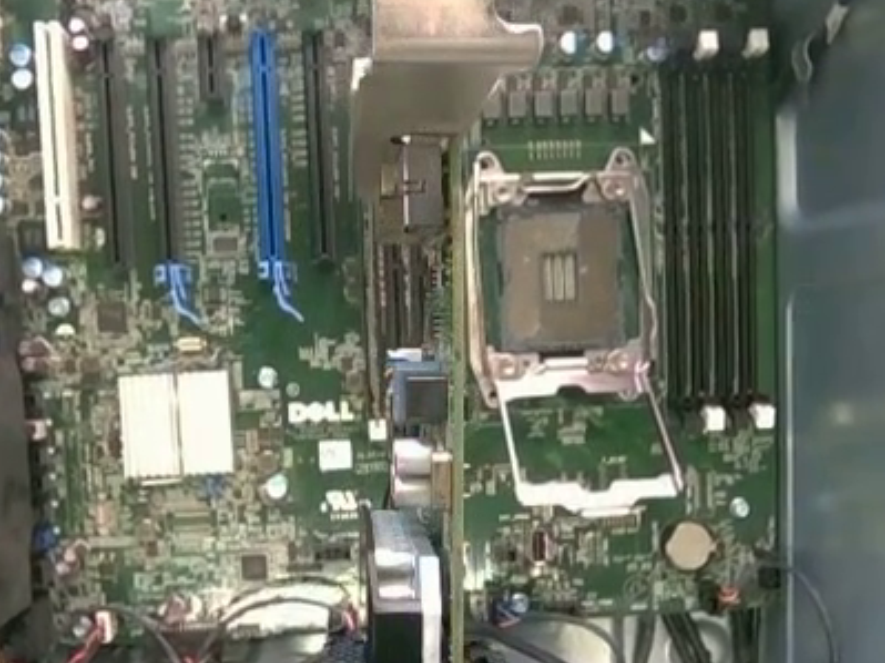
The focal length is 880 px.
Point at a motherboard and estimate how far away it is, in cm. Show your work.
Position in the image: (196, 415)
Opposite edges: (16, 263), (772, 231)
Span in the image = √((772 − 16)² + (263 − 231)²) = 757 px
Physical span ≈ 30.6 cm
Distance from the camera = focal length × physical span / span in the image = 880 × 30.6 / 757 = 35.6 cm
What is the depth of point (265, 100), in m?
0.347
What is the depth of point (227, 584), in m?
0.363
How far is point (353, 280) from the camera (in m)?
0.354
